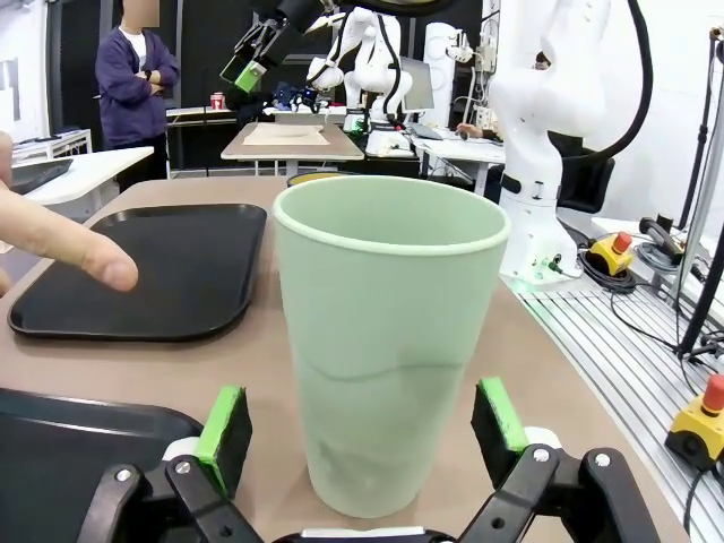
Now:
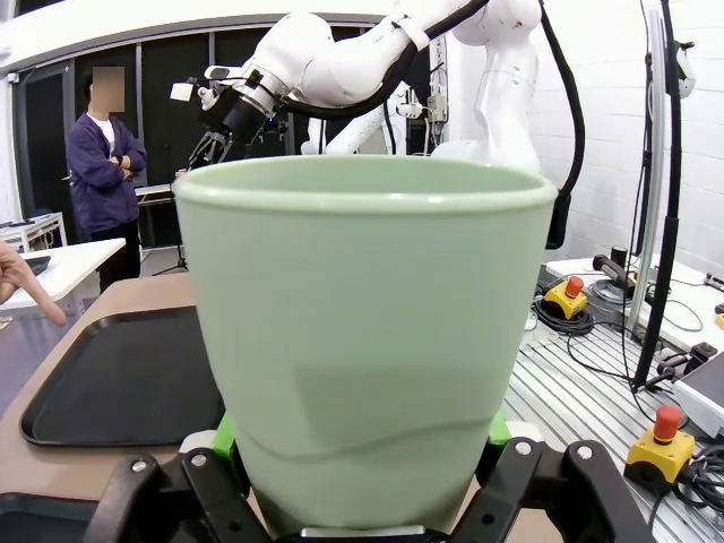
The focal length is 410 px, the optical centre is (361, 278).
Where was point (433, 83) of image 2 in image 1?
[484, 33]
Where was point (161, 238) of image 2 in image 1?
[190, 162]
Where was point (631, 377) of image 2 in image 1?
[677, 344]
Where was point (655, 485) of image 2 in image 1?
[696, 461]
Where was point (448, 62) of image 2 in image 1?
[501, 12]
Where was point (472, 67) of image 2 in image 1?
[527, 21]
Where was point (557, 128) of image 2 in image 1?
[606, 94]
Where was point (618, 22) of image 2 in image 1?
out of view
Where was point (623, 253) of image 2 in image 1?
[669, 222]
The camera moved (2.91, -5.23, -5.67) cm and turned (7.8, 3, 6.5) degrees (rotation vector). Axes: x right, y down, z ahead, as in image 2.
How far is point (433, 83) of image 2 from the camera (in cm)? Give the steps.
Match in image 1: (484, 33)
Lens distortion: too large to triangulate
Depth by eye ≈ 443.3 cm
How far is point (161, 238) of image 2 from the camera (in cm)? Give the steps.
Match in image 1: (190, 162)
Lens distortion: too large to triangulate
Depth by eye ≈ 442.1 cm
